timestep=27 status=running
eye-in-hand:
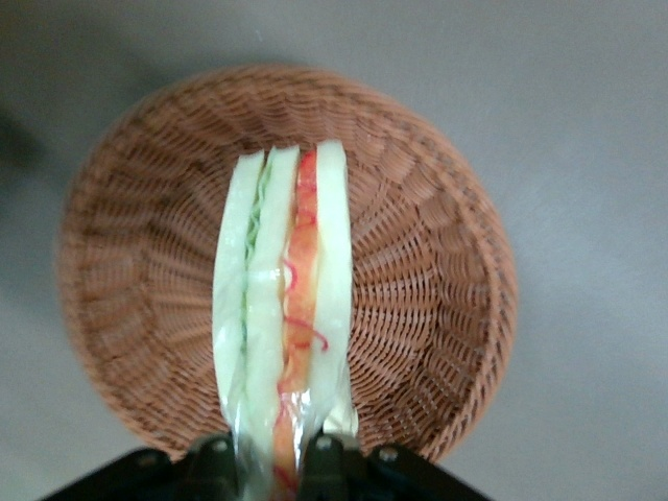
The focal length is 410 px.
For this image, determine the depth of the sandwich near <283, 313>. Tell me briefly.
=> 11.7cm or so.
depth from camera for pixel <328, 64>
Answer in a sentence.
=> It's roughly 26.2cm from the lens.
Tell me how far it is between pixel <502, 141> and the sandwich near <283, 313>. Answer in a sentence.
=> They're about 21.1cm apart.
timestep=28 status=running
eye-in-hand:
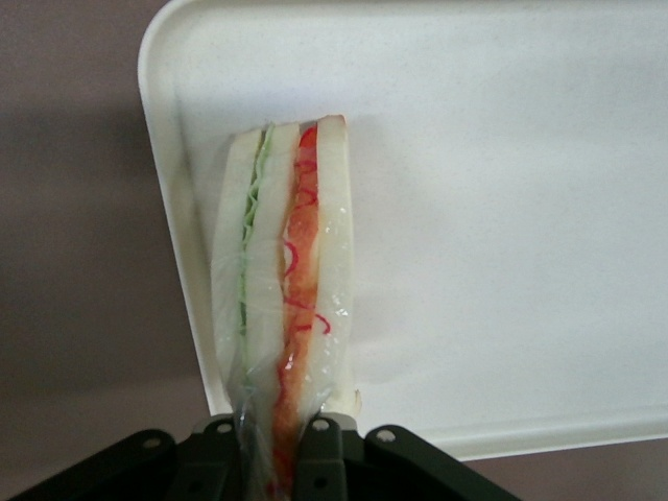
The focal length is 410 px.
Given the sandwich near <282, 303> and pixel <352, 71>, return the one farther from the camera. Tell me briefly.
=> pixel <352, 71>
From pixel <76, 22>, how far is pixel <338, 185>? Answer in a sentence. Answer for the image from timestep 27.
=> I'd say 26.3cm.
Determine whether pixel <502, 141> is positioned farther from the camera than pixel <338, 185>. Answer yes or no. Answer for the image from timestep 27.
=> yes
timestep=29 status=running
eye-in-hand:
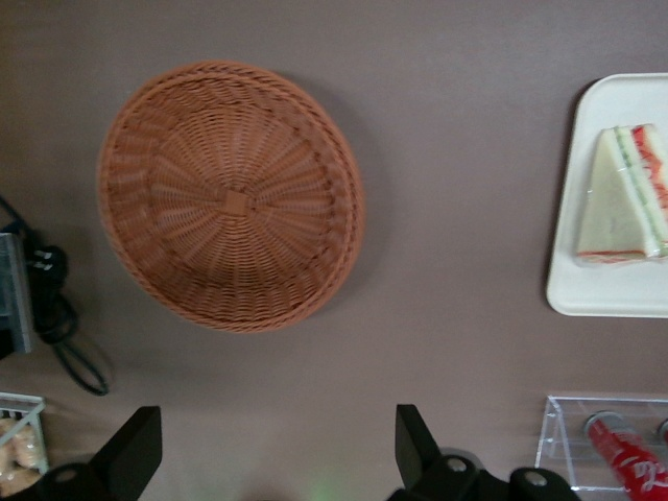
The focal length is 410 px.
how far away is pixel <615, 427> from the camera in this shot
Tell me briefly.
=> Close to 52.1cm.
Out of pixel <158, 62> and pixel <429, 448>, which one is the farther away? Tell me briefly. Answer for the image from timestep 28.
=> Looks like pixel <158, 62>.
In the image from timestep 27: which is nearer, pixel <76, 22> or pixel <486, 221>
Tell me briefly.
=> Looks like pixel <486, 221>.
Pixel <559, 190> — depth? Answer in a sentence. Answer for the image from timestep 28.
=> That's 20.9cm.
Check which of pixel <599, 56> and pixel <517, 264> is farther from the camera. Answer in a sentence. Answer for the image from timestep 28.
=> Pixel <517, 264> is further away.
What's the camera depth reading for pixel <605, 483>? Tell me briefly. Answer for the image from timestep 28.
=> Roughly 31.0cm from the viewpoint.
